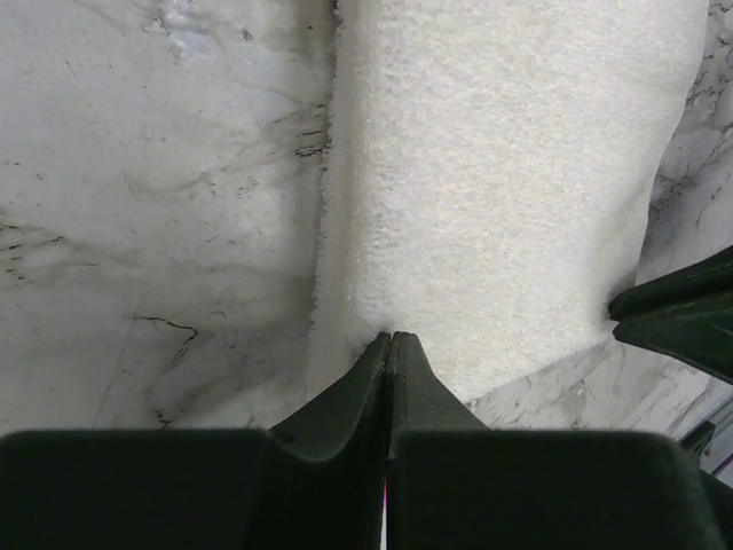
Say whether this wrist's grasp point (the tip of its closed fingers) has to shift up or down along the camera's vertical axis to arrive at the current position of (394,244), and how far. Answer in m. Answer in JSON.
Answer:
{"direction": "up", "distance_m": 0.029}

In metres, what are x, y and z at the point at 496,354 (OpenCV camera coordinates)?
(0.050, 0.030, 0.186)

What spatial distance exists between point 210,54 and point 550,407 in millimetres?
237

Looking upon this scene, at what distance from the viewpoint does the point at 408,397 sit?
0.302ft

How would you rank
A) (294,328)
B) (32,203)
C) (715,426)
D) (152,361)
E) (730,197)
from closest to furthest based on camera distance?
(32,203) → (152,361) → (294,328) → (730,197) → (715,426)

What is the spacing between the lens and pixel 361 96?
0.122m

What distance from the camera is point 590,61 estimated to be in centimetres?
15.5

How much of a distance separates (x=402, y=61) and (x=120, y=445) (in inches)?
4.37

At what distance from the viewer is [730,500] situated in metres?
0.425

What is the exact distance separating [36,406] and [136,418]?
22mm

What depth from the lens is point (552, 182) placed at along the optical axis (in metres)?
0.167

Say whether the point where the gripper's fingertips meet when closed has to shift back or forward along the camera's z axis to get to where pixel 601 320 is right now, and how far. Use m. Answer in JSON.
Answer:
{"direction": "forward", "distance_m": 0.074}

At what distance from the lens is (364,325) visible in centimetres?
14.6

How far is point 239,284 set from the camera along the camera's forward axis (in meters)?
0.129

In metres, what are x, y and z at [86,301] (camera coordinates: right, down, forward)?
(-0.059, 0.006, 0.111)

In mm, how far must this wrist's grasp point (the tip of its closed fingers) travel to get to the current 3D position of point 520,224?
61

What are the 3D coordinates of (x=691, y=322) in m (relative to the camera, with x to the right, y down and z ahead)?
(0.135, 0.020, 0.192)

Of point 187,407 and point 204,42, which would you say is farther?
point 187,407

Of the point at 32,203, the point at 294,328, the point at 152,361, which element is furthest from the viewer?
the point at 294,328

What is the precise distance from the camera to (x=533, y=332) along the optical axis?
0.639ft

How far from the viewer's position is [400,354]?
121mm

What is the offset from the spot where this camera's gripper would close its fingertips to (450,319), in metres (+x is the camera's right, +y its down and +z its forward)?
(0.020, -0.006, 0.015)

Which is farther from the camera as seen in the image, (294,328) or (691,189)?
(691,189)

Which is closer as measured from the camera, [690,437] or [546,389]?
[546,389]

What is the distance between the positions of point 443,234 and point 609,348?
18.9 centimetres

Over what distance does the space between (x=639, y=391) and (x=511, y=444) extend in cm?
37.1

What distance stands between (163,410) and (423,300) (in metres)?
0.078
